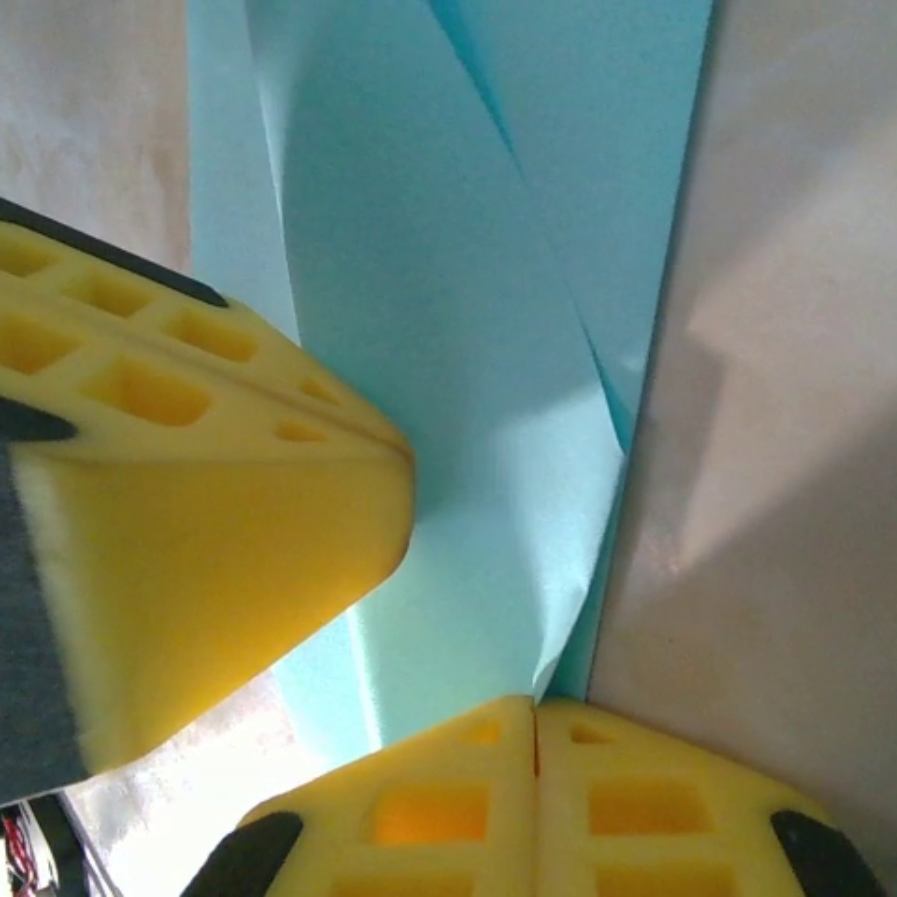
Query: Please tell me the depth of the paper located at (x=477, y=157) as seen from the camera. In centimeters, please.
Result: 8.2 centimeters
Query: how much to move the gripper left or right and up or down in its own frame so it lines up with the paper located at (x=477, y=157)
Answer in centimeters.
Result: 0.6 centimeters left / 6.7 centimeters up
